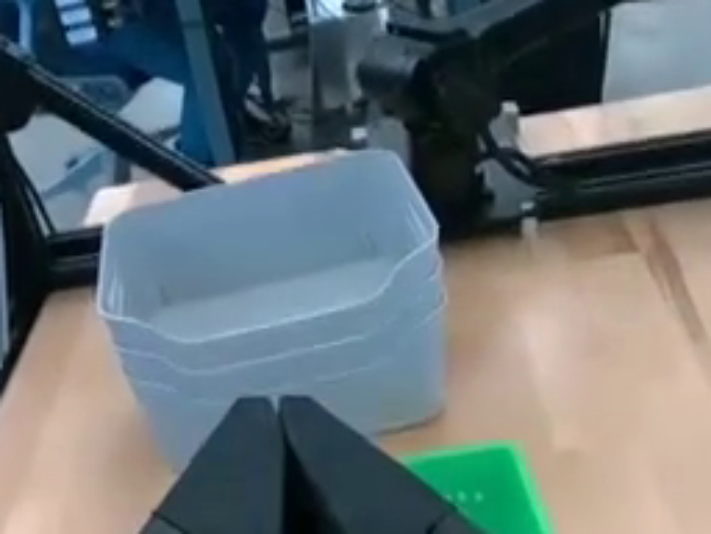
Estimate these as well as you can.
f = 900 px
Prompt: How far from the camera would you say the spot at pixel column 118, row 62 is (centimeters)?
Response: Roughly 209.7 centimeters from the viewpoint.

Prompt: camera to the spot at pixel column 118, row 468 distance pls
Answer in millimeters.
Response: I'd say 571 millimeters.

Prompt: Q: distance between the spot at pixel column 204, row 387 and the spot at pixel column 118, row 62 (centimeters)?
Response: Estimated: 173.8 centimeters.

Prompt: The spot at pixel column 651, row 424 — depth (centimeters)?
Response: 54.8 centimeters from the camera.

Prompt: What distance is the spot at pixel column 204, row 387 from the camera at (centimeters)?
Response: I'd say 52.2 centimeters.

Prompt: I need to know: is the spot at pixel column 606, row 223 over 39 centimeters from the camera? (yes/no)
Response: Yes

